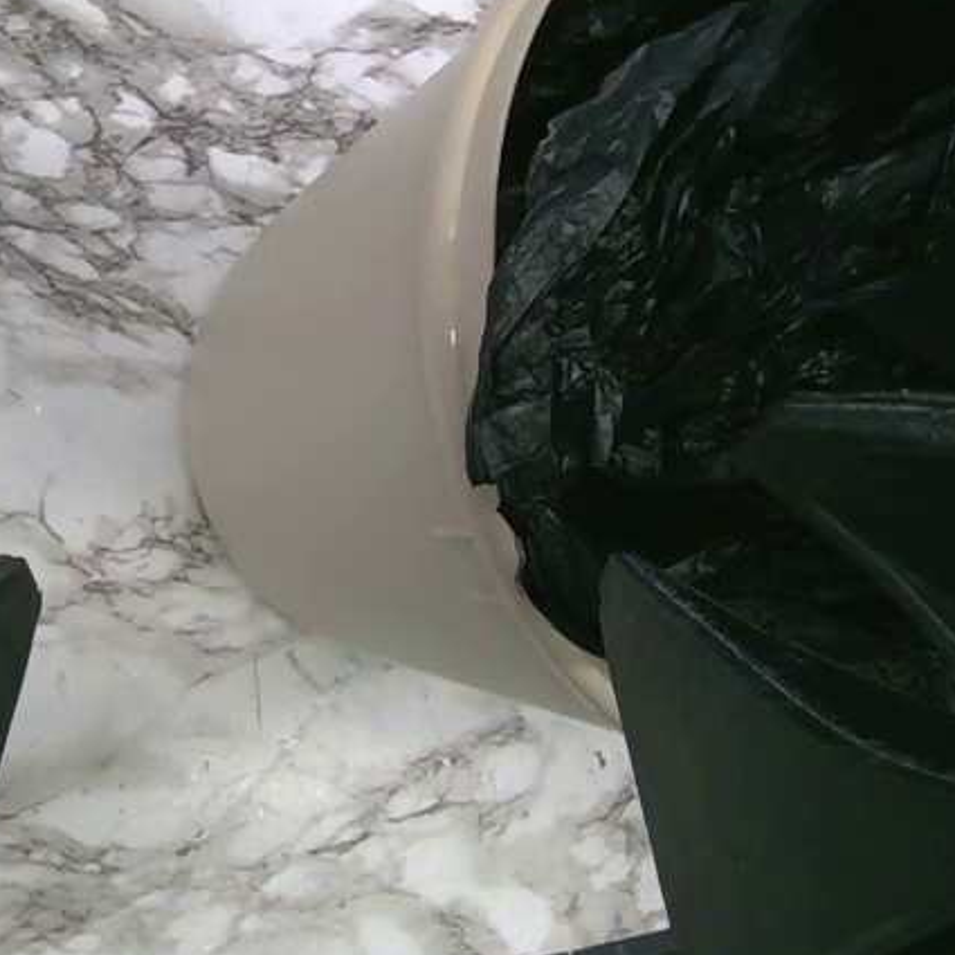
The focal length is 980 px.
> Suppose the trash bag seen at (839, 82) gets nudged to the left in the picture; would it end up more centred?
yes
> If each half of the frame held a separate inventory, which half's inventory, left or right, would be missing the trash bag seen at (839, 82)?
left
